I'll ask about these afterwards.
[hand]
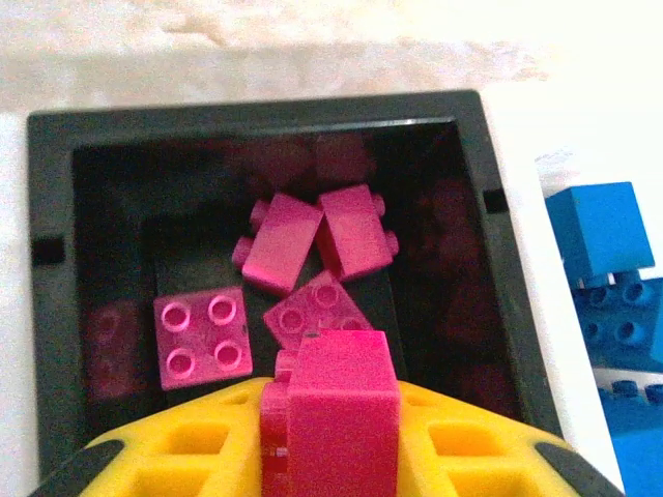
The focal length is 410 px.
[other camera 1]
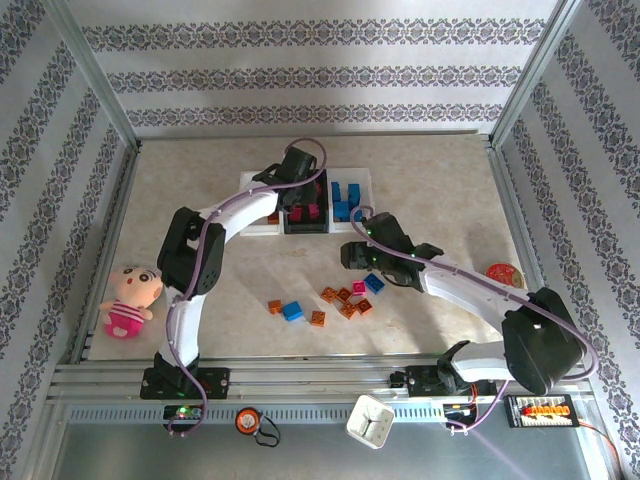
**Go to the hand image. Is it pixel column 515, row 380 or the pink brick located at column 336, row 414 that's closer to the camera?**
pink brick located at column 336, row 414

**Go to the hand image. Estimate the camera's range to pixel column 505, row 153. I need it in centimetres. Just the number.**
11.5

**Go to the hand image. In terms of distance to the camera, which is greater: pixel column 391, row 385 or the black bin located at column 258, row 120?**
black bin located at column 258, row 120

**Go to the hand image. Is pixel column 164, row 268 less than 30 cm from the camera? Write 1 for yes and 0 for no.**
1

